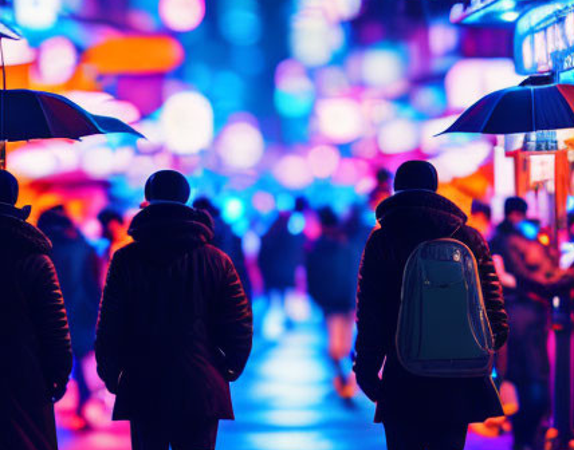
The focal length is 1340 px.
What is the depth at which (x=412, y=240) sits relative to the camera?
24.8ft

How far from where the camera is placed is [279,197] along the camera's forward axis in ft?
235

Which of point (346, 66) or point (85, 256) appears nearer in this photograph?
point (85, 256)

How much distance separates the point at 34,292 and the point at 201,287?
0.96 metres

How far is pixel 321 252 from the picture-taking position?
18.1 meters

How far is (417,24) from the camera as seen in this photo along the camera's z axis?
32.3 metres

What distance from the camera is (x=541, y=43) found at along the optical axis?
12995 mm

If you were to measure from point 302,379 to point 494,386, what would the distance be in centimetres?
1226

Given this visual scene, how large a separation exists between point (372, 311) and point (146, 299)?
4.13ft

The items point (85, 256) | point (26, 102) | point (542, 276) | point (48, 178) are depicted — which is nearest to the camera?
point (26, 102)

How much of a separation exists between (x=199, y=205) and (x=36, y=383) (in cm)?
752

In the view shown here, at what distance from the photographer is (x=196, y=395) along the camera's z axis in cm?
728

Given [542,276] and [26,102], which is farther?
[542,276]

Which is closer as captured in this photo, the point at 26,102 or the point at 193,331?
the point at 193,331

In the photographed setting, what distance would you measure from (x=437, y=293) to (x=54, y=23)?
13309 mm

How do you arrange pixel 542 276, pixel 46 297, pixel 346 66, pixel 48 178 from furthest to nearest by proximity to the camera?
pixel 346 66
pixel 48 178
pixel 542 276
pixel 46 297

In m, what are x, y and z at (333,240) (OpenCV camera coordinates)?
(0.63, 0.21, 18.11)

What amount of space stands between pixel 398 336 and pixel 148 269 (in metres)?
1.44

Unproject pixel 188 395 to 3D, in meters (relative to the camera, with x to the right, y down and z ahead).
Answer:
(-0.54, 0.93, 7.27)

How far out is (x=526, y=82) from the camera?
34.2 ft

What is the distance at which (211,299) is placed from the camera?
7.48 meters

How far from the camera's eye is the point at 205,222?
7.64 meters

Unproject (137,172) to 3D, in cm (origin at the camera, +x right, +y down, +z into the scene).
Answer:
(-398, -141, 3560)
